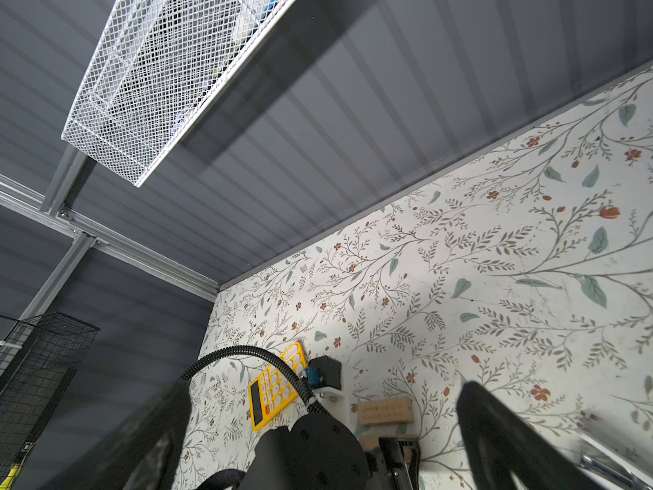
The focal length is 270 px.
**Question:** Say whether pixel (223, 319) sits closer to the lens than pixel (424, 173) does. Answer yes or no.
**Answer:** no

**Question:** At what distance from the camera does pixel (522, 32) appear? A rough figure will do.
**Answer:** 35cm

**Question:** Can you estimate how far pixel (522, 32) is from pixel (485, 264)? A rough figure will do.
**Answer:** 29cm

**Question:** What distance is pixel (70, 49) from the camera at? A rough figure will do.
**Answer:** 40cm

